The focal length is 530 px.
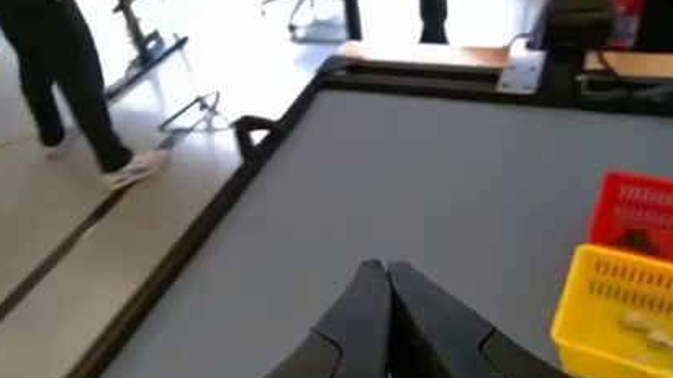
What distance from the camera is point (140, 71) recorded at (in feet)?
9.788

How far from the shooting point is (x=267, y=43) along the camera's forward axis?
3102mm

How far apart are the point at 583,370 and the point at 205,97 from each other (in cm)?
248.9

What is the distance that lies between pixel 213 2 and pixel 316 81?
3143 millimetres

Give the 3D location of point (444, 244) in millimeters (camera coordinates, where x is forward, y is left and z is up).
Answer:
(580, -117, -61)

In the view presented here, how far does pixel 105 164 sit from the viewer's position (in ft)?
7.250

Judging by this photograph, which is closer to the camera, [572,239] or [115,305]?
[572,239]

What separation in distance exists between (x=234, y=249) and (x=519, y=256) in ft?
1.039

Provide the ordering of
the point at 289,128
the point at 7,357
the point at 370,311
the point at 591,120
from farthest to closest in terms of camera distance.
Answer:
the point at 7,357, the point at 289,128, the point at 591,120, the point at 370,311

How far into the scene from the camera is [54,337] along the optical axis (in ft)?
5.394

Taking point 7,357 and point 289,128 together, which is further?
point 7,357

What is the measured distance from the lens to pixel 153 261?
1.852 meters

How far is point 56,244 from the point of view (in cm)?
199.3

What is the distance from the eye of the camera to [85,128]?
2.109 m

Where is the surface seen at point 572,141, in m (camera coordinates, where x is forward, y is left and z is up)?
(0.684, -0.301, 0.060)

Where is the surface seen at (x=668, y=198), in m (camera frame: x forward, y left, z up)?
(0.530, -0.329, -0.010)

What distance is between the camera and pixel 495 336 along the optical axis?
0.074 meters

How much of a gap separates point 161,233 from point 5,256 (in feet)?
2.033

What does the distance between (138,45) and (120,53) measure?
297 mm

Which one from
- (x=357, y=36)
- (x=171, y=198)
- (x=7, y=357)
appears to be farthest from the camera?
(x=357, y=36)

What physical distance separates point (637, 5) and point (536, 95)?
0.428 metres

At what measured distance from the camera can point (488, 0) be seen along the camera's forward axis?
9.067 ft

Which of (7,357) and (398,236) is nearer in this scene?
(398,236)
